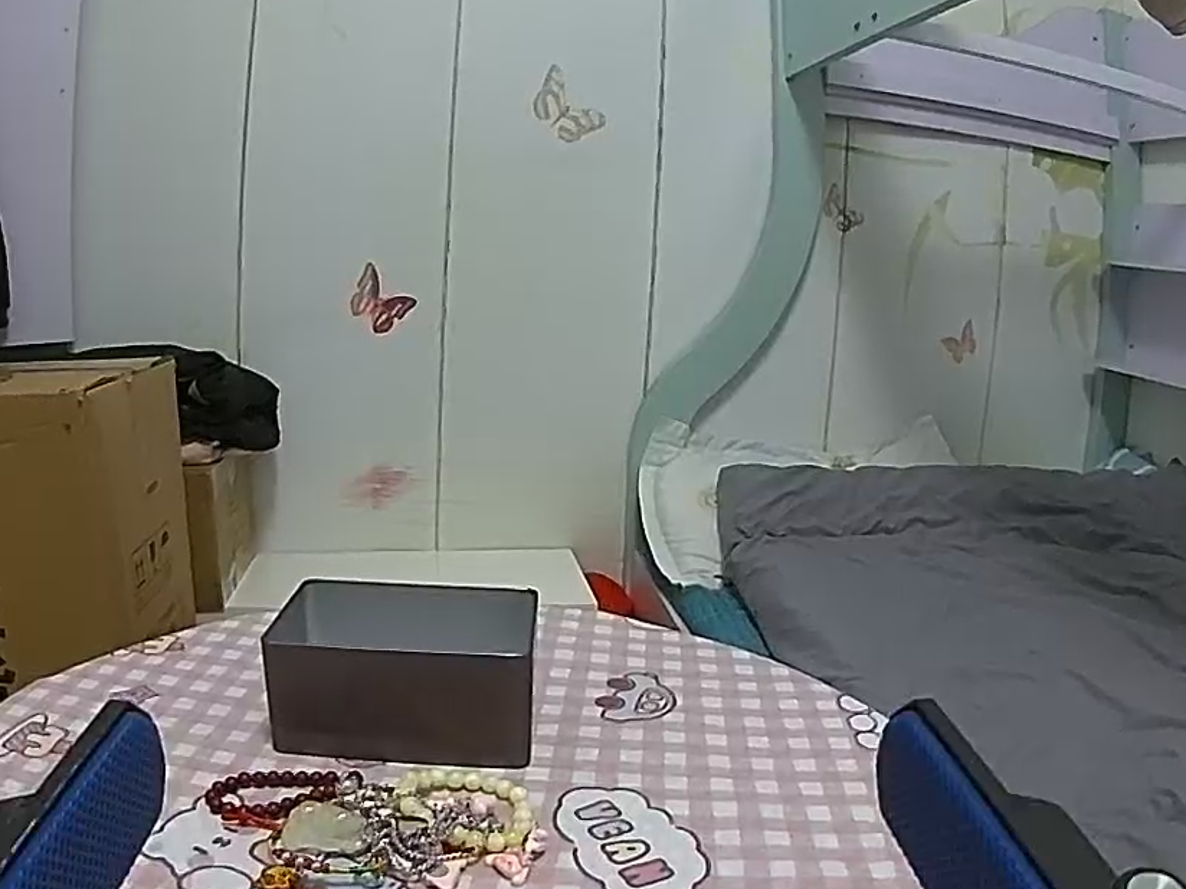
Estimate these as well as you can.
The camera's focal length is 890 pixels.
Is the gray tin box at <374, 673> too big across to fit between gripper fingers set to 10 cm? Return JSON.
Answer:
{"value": true}
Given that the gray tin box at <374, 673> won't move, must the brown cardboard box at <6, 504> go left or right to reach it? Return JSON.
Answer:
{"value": "right"}
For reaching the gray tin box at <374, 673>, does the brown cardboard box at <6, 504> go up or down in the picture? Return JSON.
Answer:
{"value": "down"}
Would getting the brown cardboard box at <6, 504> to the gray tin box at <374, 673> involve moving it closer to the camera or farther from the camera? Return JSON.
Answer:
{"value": "closer"}
